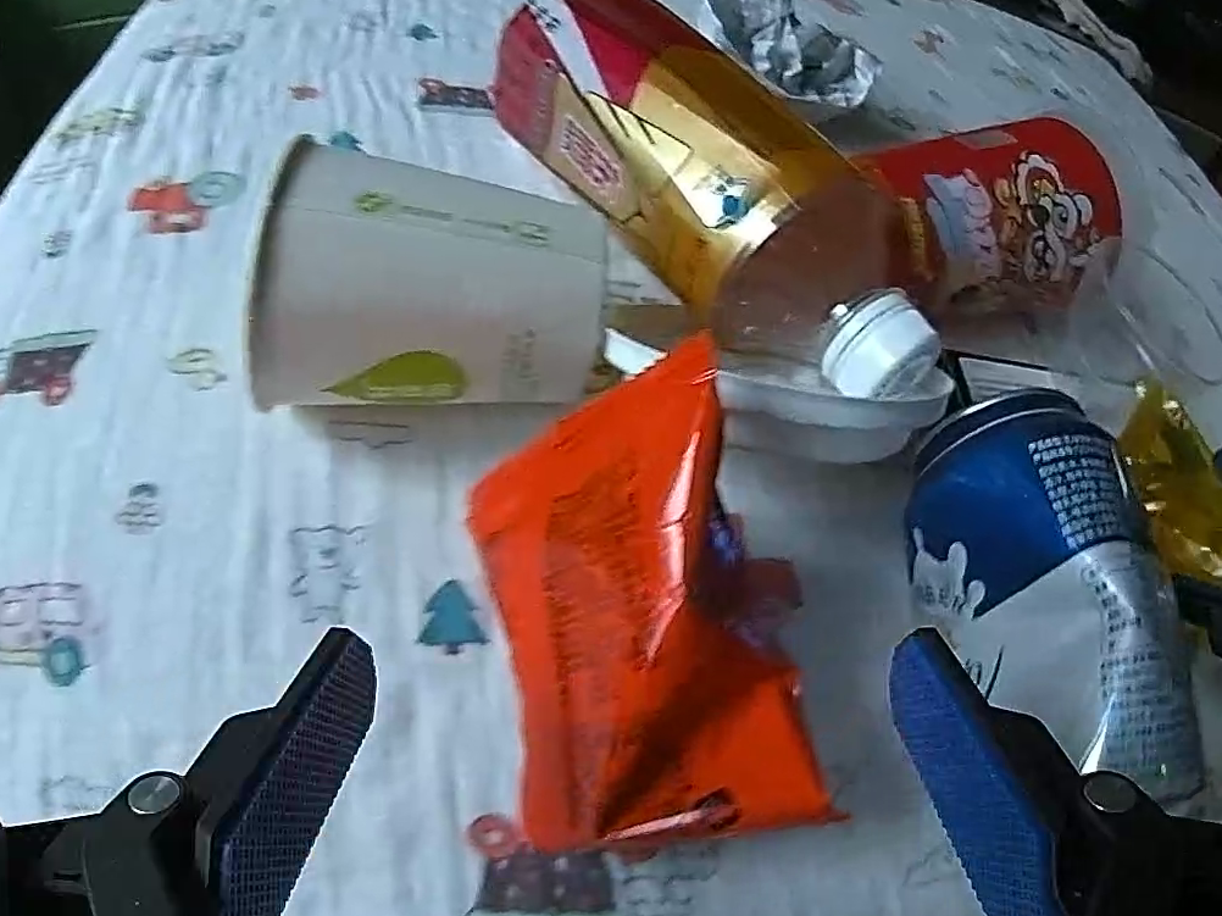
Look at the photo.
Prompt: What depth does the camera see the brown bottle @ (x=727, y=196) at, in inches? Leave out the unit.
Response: 7.3

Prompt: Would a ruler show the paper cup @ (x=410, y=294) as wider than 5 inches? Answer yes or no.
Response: No

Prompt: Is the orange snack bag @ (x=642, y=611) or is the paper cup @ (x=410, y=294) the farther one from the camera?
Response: paper cup

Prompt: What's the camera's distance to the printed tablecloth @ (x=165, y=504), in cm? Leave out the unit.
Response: 17.1

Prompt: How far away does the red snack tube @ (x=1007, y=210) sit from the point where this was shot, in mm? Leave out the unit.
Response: 218

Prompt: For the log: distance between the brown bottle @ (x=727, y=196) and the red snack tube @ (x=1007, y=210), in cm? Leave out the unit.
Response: 10.4

